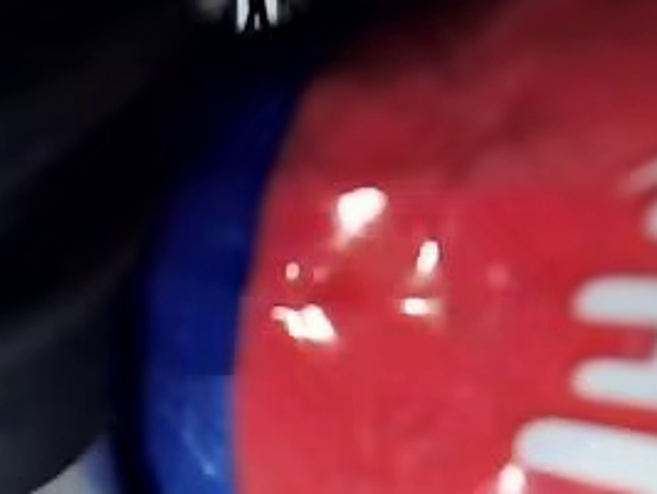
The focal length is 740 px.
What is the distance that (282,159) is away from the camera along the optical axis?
0.205 ft

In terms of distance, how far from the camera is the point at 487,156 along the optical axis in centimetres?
5.7

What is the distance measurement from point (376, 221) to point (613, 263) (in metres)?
0.017

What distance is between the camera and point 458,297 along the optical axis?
0.186 feet

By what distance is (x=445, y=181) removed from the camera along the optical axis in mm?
57

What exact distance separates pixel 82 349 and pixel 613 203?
0.042 metres

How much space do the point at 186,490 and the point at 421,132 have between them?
40 mm

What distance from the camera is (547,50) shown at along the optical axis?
0.057 m

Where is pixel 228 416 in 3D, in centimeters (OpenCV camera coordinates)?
(-0.9, 1.5, 6.5)

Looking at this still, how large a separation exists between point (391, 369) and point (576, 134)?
0.020m

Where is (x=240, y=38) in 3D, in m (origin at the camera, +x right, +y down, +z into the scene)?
(-0.008, -0.018, 0.068)

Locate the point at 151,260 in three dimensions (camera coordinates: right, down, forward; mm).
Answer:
(-16, 1, 66)

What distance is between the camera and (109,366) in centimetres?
6.7

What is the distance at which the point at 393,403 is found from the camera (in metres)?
0.058

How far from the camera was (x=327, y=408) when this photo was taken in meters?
0.060

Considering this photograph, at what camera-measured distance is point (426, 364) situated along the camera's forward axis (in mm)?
57

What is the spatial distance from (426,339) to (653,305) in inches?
0.59
